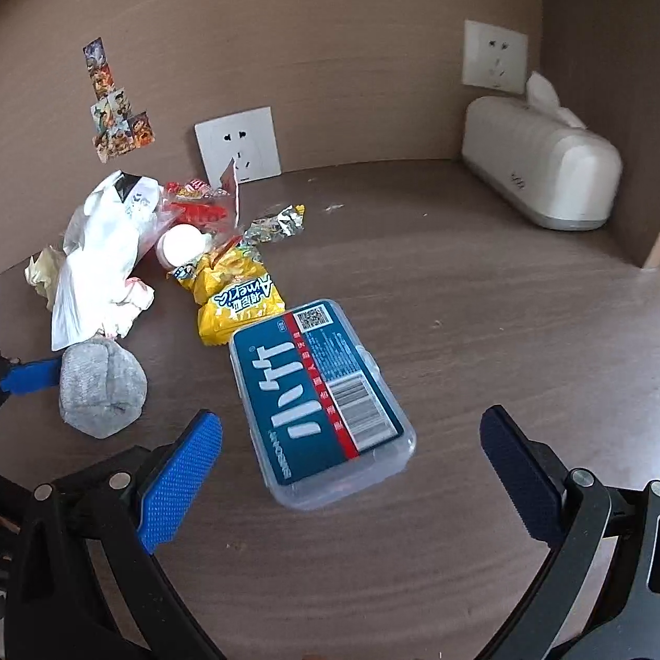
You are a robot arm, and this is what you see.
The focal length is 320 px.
Physically, between the white tissue box at column 539, row 165 and the blue label, the wider object is the white tissue box.
For horizontal centring in the image, the white tissue box at column 539, row 165 has to move to the left.
Looking at the image, the white tissue box at column 539, row 165 is positioned relative to the yellow snack wrapper in this vertical direction: up.
The side of the image the yellow snack wrapper must move toward to reach the white tissue box at column 539, row 165 is the right.
The side of the image the white tissue box at column 539, row 165 must move toward to reach the blue label is the left.
In this shot, the vertical image direction of the blue label with respect to the yellow snack wrapper is down.
To place the white plastic bag at column 96, row 264 at the blue label, the robot would have to move it horizontally to the right in the image.
